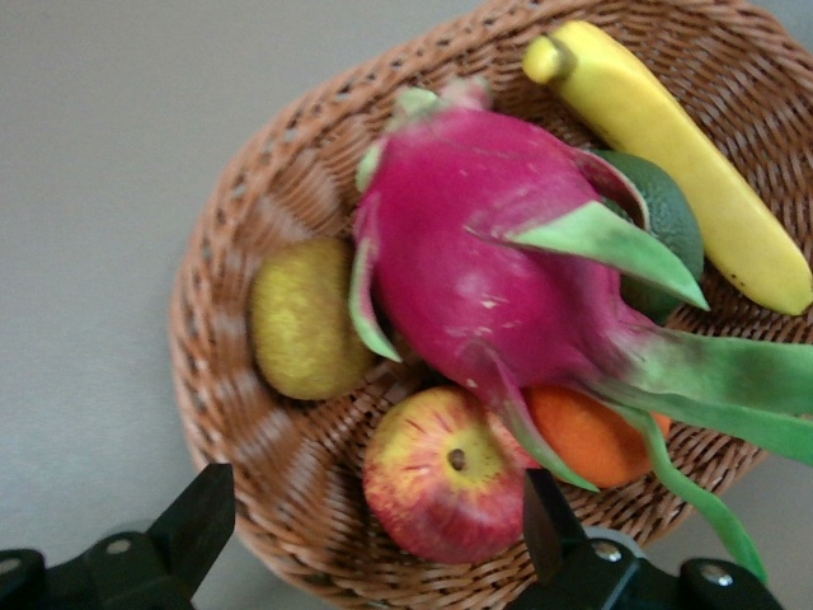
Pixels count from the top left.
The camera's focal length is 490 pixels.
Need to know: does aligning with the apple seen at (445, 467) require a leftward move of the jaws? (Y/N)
N

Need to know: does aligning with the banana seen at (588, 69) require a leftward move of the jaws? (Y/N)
N

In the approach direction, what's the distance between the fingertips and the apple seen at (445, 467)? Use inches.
About 0.9 in along the axis.

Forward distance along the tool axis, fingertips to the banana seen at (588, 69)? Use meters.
0.060 m ahead.

